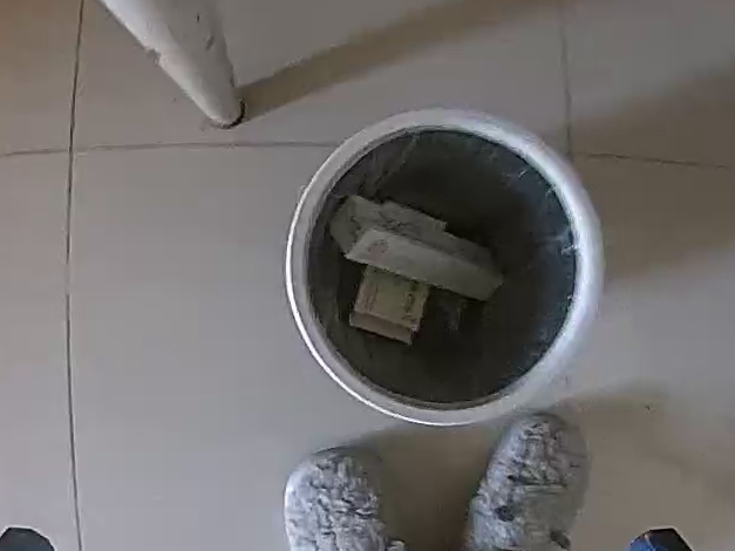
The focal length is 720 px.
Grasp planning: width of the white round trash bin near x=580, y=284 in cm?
24.5
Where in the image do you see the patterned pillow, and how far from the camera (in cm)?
Not visible
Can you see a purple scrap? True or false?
False
